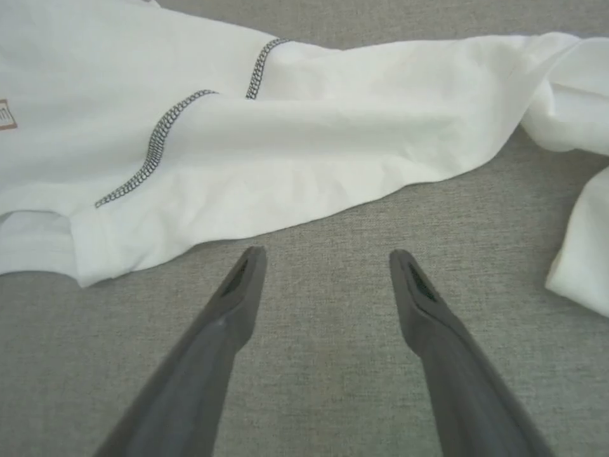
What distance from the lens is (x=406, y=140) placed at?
0.15m

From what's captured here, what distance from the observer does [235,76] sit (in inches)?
7.58

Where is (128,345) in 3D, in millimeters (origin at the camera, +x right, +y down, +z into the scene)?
(-82, 55, 148)

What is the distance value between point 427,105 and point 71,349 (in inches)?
8.26

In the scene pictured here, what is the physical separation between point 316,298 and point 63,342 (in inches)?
4.98

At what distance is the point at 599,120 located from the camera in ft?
0.39

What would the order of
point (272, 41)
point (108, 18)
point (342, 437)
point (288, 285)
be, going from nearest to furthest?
point (342, 437)
point (288, 285)
point (272, 41)
point (108, 18)

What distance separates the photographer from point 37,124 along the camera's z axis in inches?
8.33

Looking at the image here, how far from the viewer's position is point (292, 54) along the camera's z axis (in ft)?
0.59

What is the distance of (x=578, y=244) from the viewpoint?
117mm

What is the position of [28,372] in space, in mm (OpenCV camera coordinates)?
(-135, 70, 151)

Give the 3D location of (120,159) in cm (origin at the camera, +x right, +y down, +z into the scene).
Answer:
(-10.9, -4.1, 18.8)

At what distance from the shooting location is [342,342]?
0.14m

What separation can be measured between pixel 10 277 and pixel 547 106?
0.29 metres

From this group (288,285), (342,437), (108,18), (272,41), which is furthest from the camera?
(108,18)

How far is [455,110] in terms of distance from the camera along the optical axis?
14.7 centimetres

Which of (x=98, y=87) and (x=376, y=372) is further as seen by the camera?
(x=98, y=87)

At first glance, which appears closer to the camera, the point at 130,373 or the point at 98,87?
the point at 130,373

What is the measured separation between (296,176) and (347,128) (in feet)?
0.12

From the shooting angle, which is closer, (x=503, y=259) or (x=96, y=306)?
(x=503, y=259)

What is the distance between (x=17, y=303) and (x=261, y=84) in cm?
18.1

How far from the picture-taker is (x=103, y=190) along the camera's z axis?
186 millimetres

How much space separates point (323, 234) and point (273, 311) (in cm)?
4.4
